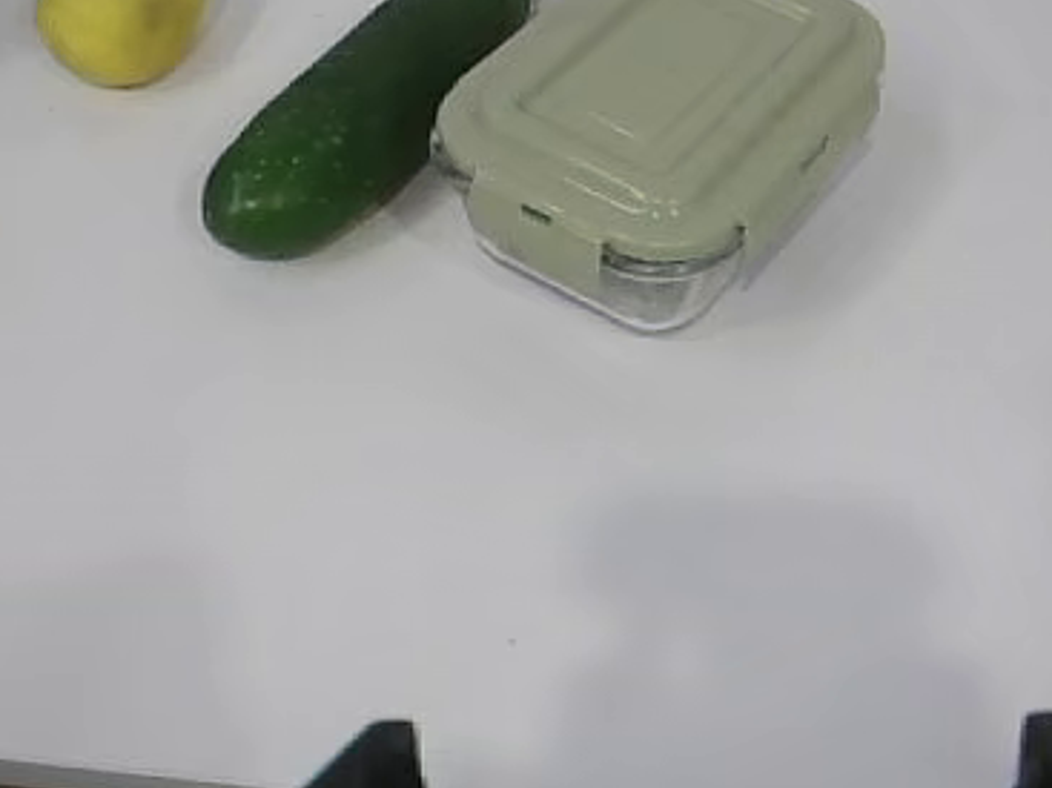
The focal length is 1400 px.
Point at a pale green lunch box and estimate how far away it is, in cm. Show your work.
Pixel: (663, 118)
Endpoints: (557, 1), (779, 241)
Span in pixels = √((779 − 557)² + (241 − 1)²) = 327 px
Real span ≈ 10.6 cm
Depth = focal length × real span ÷ span in pixels = 1400 × 10.6 ÷ 327 = 45.4 cm
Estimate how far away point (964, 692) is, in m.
0.382
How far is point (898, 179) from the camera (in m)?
0.497
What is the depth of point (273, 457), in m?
0.409
